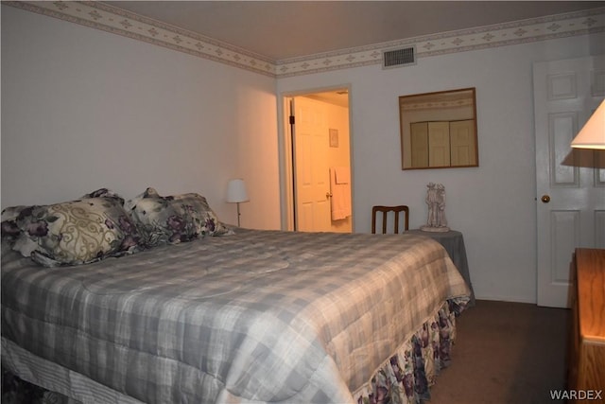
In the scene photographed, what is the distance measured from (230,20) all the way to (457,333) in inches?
114

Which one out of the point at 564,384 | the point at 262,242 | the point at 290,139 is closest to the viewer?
the point at 564,384

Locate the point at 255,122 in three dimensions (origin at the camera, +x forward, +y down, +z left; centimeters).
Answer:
(463, -81, 48)

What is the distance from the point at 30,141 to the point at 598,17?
13.7 feet

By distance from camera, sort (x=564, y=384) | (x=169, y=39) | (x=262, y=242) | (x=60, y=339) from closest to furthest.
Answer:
1. (x=60, y=339)
2. (x=564, y=384)
3. (x=262, y=242)
4. (x=169, y=39)

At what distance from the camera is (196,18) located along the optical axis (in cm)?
352

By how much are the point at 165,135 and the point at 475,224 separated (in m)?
2.78

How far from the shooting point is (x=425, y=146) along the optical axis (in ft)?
14.0

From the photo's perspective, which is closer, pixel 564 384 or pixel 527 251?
pixel 564 384

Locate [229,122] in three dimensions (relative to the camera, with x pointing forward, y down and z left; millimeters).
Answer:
(4254, -745, 688)

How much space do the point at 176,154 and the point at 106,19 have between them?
1.08 m

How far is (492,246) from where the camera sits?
4020 mm

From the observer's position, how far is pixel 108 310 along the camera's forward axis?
1695mm

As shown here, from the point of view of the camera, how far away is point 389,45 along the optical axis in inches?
171

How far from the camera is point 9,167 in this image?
8.53 ft

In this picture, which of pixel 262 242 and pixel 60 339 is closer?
pixel 60 339

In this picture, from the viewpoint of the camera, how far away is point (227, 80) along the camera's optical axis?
4.23m

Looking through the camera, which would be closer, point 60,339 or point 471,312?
point 60,339

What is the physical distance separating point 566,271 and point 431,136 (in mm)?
1597

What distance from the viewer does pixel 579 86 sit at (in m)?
3.53

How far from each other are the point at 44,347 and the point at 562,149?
3745 millimetres

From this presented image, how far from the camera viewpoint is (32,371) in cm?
202

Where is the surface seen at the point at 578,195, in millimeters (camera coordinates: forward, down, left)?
(3580, -52, -2177)
